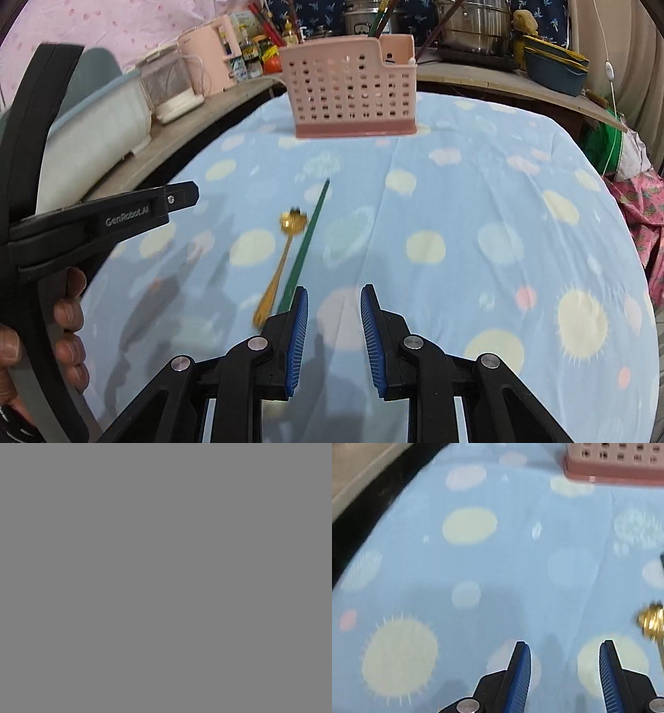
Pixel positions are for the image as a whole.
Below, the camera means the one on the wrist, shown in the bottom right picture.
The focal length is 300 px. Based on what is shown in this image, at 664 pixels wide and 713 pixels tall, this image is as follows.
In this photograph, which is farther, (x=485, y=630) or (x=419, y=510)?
(x=419, y=510)

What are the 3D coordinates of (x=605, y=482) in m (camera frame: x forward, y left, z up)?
(0.301, -0.115, 0.104)

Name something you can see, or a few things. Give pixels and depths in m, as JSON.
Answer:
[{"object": "blue dotted tablecloth", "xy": [514, 556], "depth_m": 0.249}]

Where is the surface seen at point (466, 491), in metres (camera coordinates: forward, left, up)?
(0.315, 0.036, 0.092)

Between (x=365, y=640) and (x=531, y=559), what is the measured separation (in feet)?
0.489

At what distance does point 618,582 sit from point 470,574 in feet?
0.388

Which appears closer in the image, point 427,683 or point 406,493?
point 427,683

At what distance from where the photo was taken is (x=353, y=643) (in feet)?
0.709

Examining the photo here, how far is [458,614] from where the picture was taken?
22.0 centimetres

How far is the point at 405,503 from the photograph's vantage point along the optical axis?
323mm

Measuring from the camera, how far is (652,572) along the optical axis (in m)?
0.218

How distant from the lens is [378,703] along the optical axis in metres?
0.182

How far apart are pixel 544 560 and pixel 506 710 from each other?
172 millimetres

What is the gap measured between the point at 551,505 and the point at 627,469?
3.94 inches

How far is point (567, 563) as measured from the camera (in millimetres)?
237

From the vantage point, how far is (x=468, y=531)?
27.5cm

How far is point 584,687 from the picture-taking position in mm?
171
